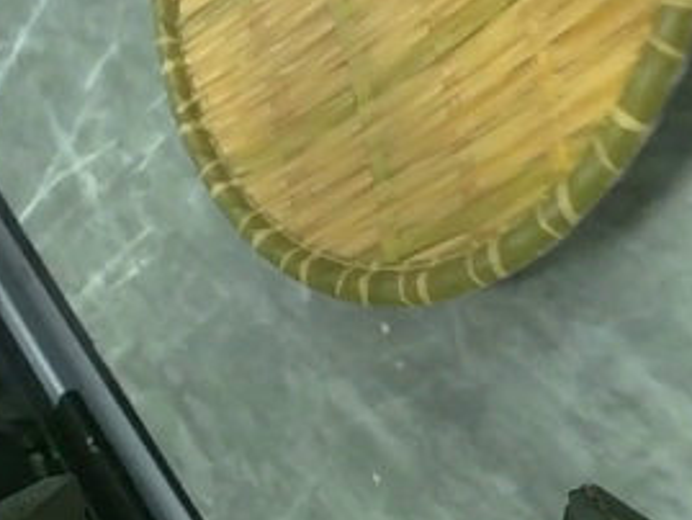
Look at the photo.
farther one between the spot at (315, 281) and the spot at (75, 364): spot at (75, 364)
distance from camera to the spot at (268, 50) (mm): 291
far object the spot at (222, 297) vs the spot at (451, 335): spot at (222, 297)
range to the spot at (199, 250) (mm): 343
depth to the spot at (590, 176) (mm): 207
the spot at (222, 297)–the spot at (75, 364) distance (mm): 107
d(the spot at (315, 281), the spot at (268, 50)) (mm): 69
the spot at (590, 176) to the spot at (451, 335) dist (mm): 74
